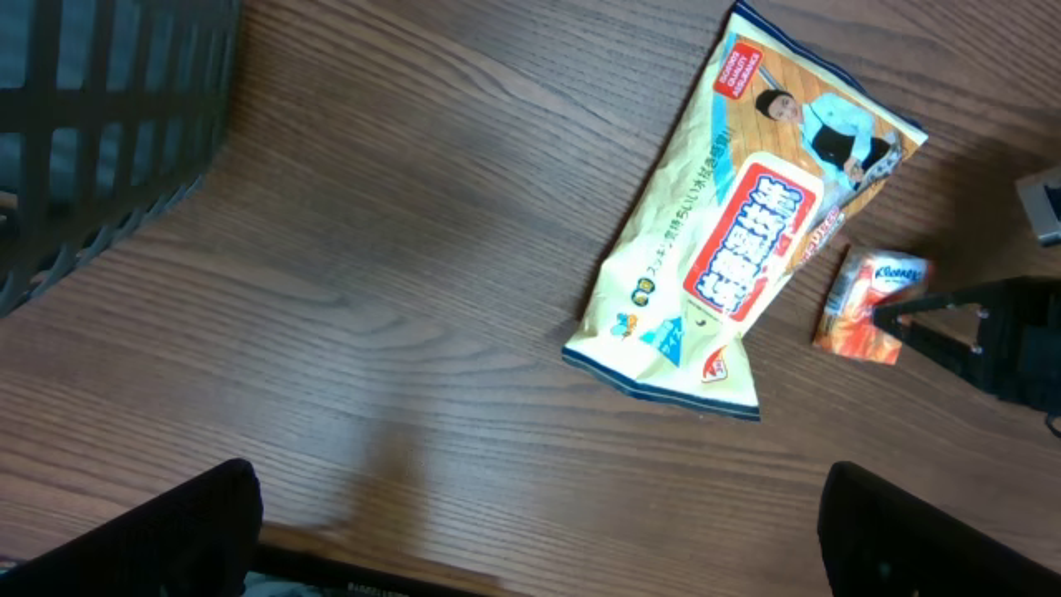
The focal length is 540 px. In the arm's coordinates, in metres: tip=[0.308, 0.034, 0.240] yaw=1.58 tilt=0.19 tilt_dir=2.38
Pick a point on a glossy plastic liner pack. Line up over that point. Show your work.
Glossy plastic liner pack: pixel (786, 150)
Going straight down, the gripper lands at: (478, 227)
Gap right in the image ≈ 0.172 m
Gap up in the image ≈ 0.048 m
Image right, in the arm's axes = (cos(yaw), sin(yaw)) = (cos(1.58), sin(1.58)) = (-0.009, 1.000)
Image up, in the arm's axes = (-sin(yaw), cos(yaw)) = (-1.000, -0.009)
Move = gap right × image right + gap up × image up = 0.172 × (-0.009, 1.000) + 0.048 × (-1.000, -0.009) = (-0.050, 0.172) m
Goal = tip + move = (0.308, 0.034) + (-0.050, 0.172) = (0.258, 0.206) m
Length of the move = √((-0.050)² + 0.172²) = 0.179 m
Lined up to begin with (within 0.02 m)? 0.179 ≥ 0.02, so no
